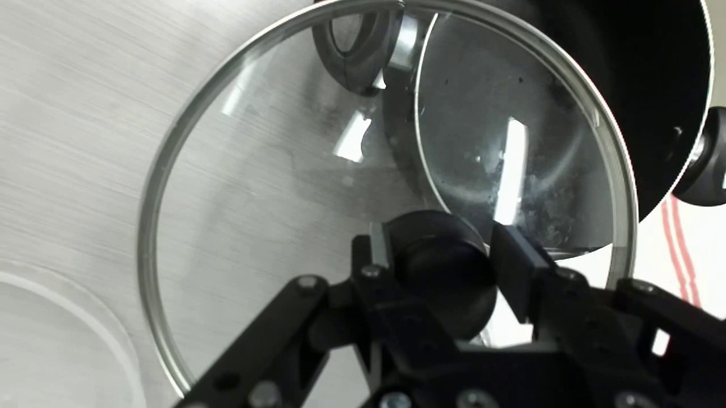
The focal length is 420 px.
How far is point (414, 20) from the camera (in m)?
0.201
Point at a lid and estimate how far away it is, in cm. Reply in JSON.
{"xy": [258, 160], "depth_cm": 34.1}
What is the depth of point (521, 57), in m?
0.206
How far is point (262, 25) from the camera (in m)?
0.324
